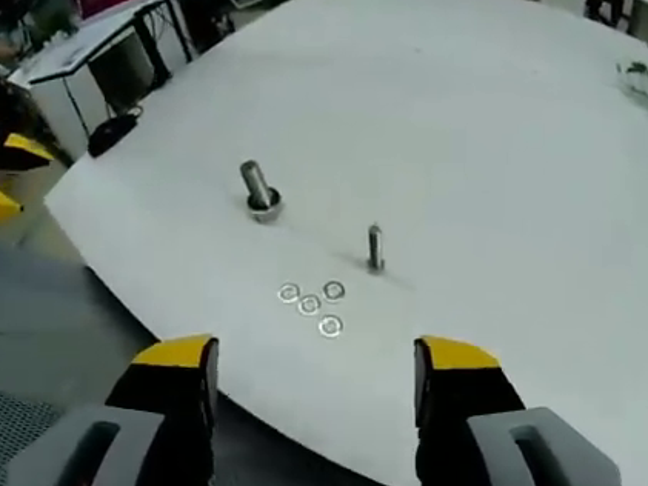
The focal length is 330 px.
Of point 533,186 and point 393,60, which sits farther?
point 393,60

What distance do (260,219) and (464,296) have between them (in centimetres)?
21.2

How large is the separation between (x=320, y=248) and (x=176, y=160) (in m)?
0.27

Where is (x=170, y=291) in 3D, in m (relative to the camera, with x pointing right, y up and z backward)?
(-0.154, -0.053, -0.303)

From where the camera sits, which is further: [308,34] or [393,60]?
[308,34]

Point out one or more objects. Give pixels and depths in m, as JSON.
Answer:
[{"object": "thicker bolt", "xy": [260, 189], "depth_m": 0.308}, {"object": "slim threaded stud", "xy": [373, 246], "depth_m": 0.258}]

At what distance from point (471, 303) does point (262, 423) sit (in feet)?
0.64

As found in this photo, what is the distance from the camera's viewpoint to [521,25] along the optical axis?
548 mm

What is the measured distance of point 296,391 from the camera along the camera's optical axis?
0.24 m

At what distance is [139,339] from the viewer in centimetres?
28.3

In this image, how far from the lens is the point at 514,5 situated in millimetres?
635

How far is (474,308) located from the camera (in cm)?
25.3

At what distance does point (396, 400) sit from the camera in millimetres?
224

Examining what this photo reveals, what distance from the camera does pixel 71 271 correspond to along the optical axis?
332 millimetres

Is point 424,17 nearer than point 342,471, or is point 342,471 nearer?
point 342,471

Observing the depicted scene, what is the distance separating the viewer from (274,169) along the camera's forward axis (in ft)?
1.24

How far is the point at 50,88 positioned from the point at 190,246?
6.359ft

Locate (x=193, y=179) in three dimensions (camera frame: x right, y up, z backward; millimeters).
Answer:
(-169, 80, -392)
